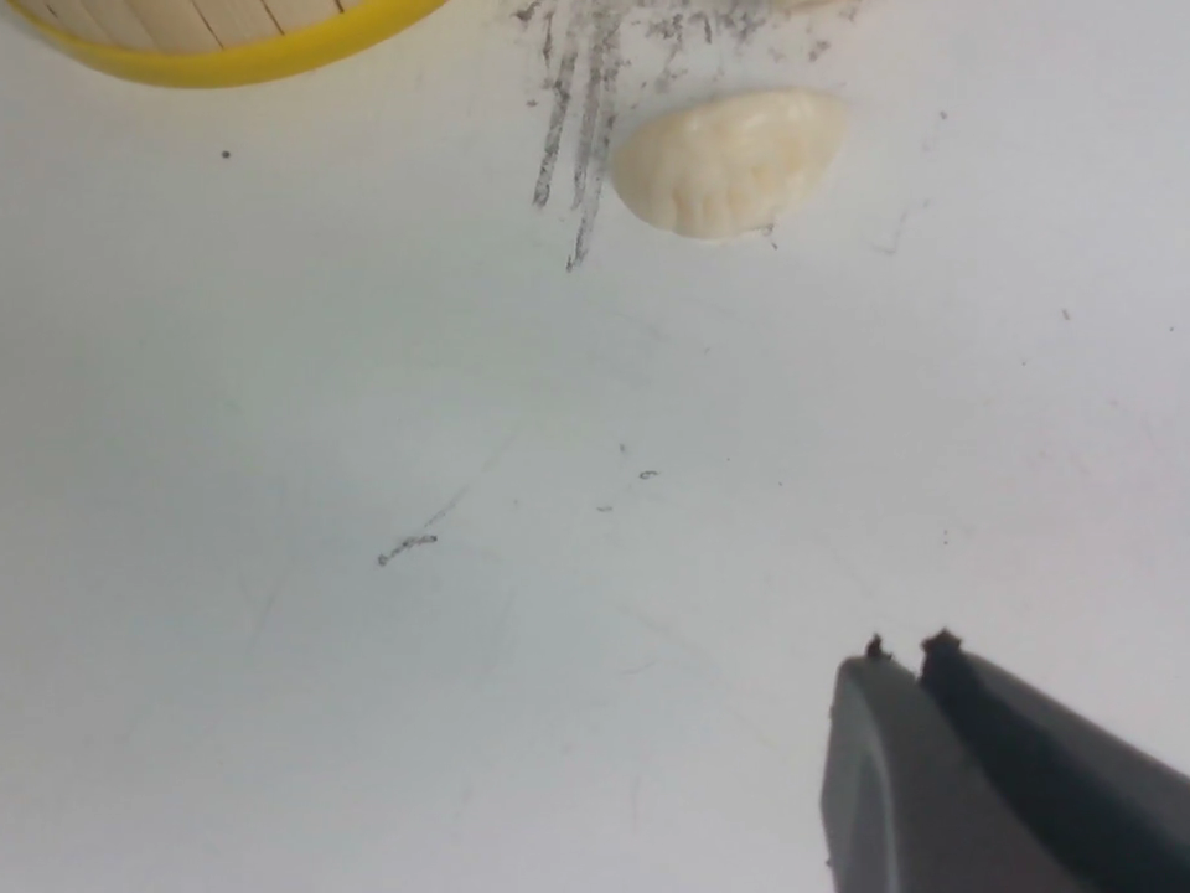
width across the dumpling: 0.033 meters
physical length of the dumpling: 0.053 meters
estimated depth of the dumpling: 0.264 meters
